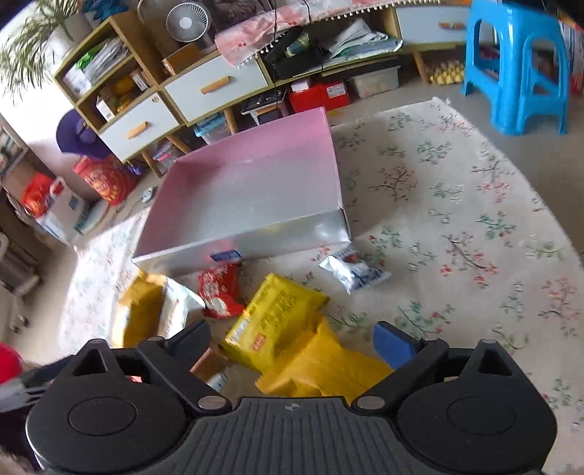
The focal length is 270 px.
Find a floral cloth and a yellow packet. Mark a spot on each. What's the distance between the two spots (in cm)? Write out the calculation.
Floral cloth: pixel (479, 259), depth: about 19.1 cm
Yellow packet: pixel (283, 307), depth: about 20.8 cm
Difference across the image: about 16.9 cm
Depth difference = 20.8 - 19.1 = 1.7 cm
Straight-line distance = sqrt(difference across the image^2 + depth difference^2) = sqrt(16.9^2 + 1.7^2) = 17.0 cm
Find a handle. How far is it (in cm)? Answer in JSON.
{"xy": [223, 81], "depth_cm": 81.8}
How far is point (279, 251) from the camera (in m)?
0.258
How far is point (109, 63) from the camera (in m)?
0.630
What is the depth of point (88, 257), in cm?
43.9
